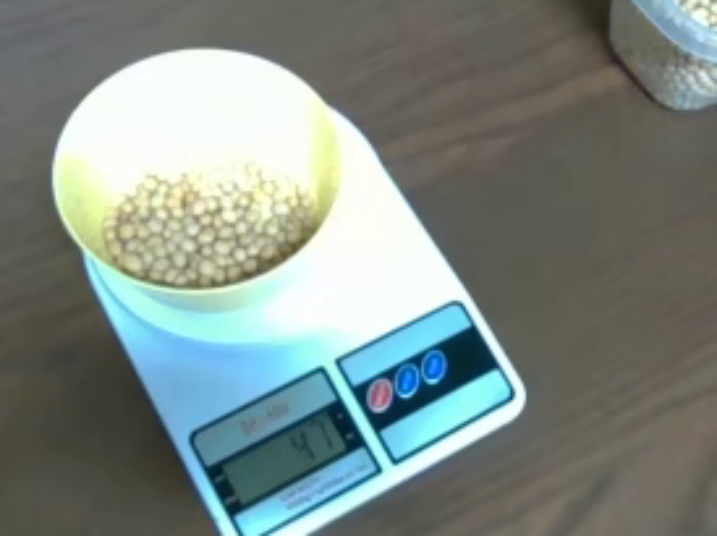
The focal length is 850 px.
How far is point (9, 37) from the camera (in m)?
0.461
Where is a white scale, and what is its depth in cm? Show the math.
Location: (323, 388)
Edges: (163, 417), (441, 259)
Size in pixels = √((441 − 163)² + (417 − 259)²) = 320 px
True size ≈ 14.7 cm
Depth = focal length × true size / size in pixels = 850 × 14.7 / 320 = 39.0 cm
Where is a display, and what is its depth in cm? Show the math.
Location: (310, 445)
Edges: (231, 487), (336, 429)
Size in pixels = √((336 − 231)² + (487 − 429)²) = 120 px
True size ≈ 5.2 cm
Depth = focal length × true size / size in pixels = 850 × 5.2 / 120 = 36.8 cm
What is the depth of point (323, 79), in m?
0.472
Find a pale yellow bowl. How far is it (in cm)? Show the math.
Location: (194, 111)
Edges: (53, 180), (338, 180)
Size in pixels = 338 − 53 = 285 px
True size ≈ 11.6 cm
Depth = focal length × true size / size in pixels = 850 × 11.6 / 285 = 34.6 cm
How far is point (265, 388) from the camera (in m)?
0.378
